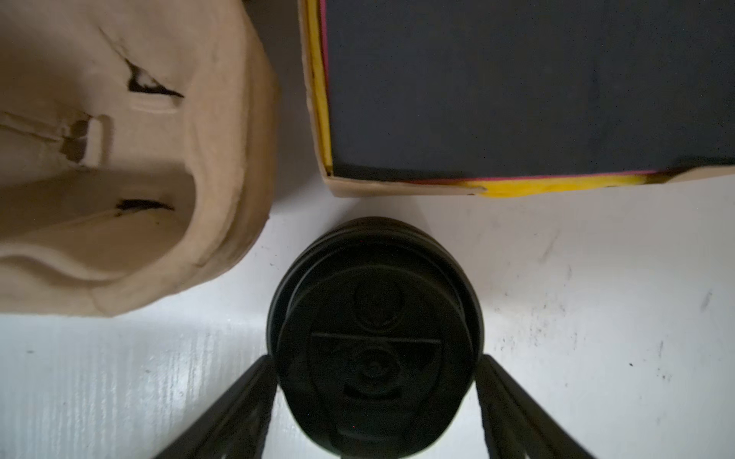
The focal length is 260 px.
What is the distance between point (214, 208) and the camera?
2.64 inches

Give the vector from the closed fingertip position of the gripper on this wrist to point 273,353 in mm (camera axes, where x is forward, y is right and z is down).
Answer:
(0, -37, -7)

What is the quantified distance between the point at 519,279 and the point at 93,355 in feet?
0.77

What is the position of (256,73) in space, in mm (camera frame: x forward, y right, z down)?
(72, -32, -40)

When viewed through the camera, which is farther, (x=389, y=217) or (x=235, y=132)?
(x=389, y=217)

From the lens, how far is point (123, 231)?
0.263 ft

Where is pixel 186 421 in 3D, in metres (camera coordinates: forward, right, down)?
(0.135, -0.097, 0.096)

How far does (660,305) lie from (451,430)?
15.7cm

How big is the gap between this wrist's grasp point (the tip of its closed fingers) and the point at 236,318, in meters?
0.08

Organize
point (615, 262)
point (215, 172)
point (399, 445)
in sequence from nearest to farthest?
1. point (215, 172)
2. point (399, 445)
3. point (615, 262)

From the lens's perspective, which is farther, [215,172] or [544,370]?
[544,370]

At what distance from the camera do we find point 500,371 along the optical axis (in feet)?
0.28

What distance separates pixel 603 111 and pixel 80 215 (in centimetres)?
20.4

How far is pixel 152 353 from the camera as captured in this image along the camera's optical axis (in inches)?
5.26

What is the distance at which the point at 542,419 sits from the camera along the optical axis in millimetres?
68

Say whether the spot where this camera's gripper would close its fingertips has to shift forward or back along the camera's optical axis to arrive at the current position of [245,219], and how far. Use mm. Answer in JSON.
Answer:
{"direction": "back", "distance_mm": 21}

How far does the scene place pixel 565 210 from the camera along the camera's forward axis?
162mm

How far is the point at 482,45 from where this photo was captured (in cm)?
10.1

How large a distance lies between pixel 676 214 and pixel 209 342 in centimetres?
29.9

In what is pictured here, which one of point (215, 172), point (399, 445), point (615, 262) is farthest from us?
point (615, 262)

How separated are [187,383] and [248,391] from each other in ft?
0.30

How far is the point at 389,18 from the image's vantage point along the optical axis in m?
0.10

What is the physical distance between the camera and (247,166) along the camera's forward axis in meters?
0.07

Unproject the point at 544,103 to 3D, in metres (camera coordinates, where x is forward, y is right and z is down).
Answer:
(0.104, 0.070, -0.046)

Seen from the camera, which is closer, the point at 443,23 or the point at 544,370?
the point at 443,23

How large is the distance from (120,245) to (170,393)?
102 mm

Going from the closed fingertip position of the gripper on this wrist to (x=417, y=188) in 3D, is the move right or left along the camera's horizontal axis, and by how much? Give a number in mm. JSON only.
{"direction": "right", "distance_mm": 18}
